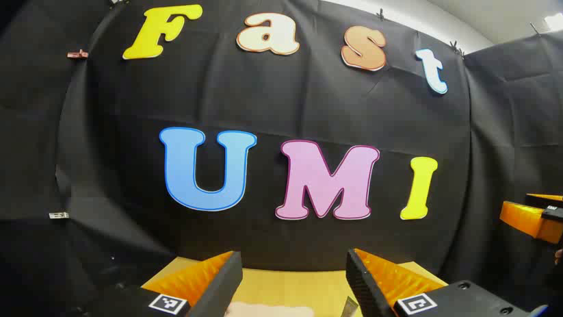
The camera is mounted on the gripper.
what is the distance from camera to the spot at (273, 159) minus the distance to the spot at (187, 304)
(in millimeters) -> The spot at (273, 159) is farther by 711 mm.
what is the distance from camera to the yellow desk seen at (295, 288) minus the distance to the spot at (210, 296)
(in millimeters) -> The yellow desk seen at (295, 288) is farther by 596 mm.
what is the distance from camera to the spot at (255, 53) minus the distance to the spot at (383, 270)
(in millimeters) -> The spot at (255, 53) is farther by 674 mm.
How far away does the spot at (364, 220) sit from the point where this was shot in millimeters? -> Somewhere near 784 mm.
How far are the yellow desk seen at (295, 288) and the spot at (255, 53) from each other in millimeters? -> Just about 1031 mm.
From this vantage point, how far off is the spot at (243, 222) in millimeters? -> Maybe 782 mm.
